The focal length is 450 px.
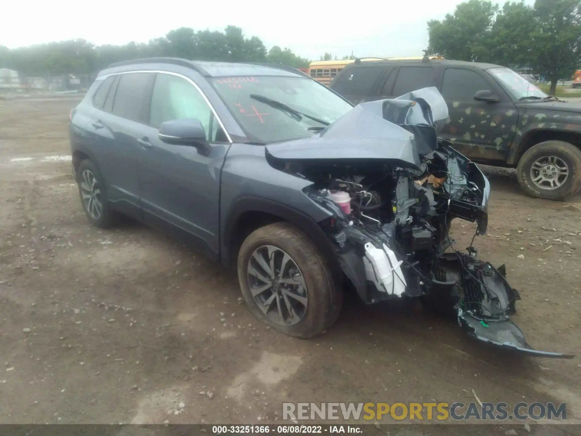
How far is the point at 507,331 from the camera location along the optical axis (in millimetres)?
2918

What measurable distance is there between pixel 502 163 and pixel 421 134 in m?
4.25

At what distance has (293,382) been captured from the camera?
2.81 meters

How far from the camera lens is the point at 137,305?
3.71 meters

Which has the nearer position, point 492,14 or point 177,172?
point 177,172

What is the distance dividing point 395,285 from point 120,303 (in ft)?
7.58

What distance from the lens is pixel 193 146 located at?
3436 millimetres

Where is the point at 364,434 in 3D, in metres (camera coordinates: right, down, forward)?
(0.41, 1.18, 2.46)

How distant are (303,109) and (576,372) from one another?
9.09 feet

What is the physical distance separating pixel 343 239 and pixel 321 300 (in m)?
0.44

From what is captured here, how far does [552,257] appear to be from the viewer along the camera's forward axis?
4.58m

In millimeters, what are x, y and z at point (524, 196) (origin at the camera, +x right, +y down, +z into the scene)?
(3473, -312, 6688)

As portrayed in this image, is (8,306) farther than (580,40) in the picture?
No

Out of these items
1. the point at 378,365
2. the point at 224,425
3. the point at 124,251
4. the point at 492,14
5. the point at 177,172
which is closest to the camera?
the point at 224,425

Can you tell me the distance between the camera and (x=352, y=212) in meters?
2.94

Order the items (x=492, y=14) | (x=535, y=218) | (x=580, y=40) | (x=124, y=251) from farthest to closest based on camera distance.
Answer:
(x=492, y=14), (x=580, y=40), (x=535, y=218), (x=124, y=251)

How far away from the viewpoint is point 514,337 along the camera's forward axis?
9.41ft

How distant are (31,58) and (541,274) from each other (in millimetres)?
41159

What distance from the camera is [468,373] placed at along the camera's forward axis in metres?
2.88

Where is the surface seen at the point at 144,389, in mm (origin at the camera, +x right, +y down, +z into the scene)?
(-898, 1054, 2764)

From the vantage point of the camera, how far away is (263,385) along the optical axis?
278cm

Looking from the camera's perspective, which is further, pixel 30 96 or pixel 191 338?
pixel 30 96

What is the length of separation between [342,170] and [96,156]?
2.94 metres
